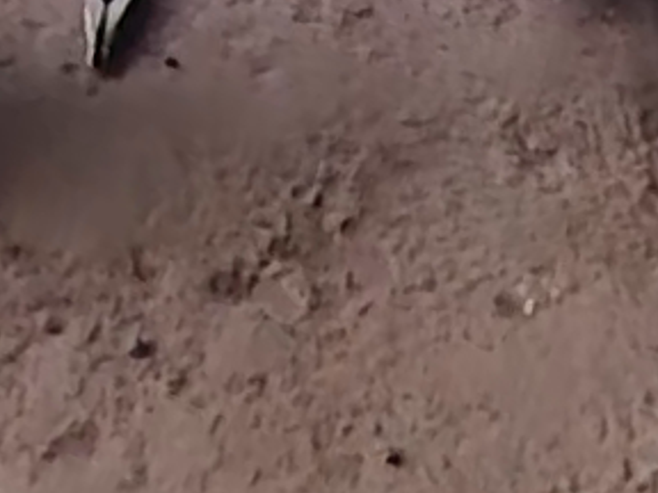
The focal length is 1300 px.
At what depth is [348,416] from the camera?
407 mm

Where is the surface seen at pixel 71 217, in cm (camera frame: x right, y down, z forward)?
(-8.7, -1.0, 45.6)

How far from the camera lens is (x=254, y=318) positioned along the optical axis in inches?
16.94

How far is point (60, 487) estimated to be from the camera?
392 millimetres

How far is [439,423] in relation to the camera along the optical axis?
40.5 cm

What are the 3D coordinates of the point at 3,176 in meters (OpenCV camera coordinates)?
(-0.113, -0.025, 0.467)

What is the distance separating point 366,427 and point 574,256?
0.10 metres

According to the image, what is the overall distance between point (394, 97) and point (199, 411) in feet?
0.50

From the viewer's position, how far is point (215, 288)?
0.44 metres

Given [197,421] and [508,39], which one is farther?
[508,39]

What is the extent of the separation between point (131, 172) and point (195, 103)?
39mm

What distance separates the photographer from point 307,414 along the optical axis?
40.8 cm

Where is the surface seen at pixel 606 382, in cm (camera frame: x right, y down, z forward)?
(8.9, 4.4, 41.5)

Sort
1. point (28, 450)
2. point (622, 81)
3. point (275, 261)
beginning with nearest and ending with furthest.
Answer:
point (28, 450) < point (275, 261) < point (622, 81)

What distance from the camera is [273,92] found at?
49.5 cm

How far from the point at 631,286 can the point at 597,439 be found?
0.06 m

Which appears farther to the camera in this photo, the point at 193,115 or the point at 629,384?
the point at 193,115

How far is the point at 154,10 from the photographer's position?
520 mm

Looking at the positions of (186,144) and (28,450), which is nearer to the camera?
(28,450)

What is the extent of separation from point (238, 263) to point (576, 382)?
12.0cm

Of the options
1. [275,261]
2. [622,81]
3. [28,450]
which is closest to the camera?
[28,450]

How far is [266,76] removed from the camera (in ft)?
1.65

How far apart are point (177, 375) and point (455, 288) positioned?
0.315ft
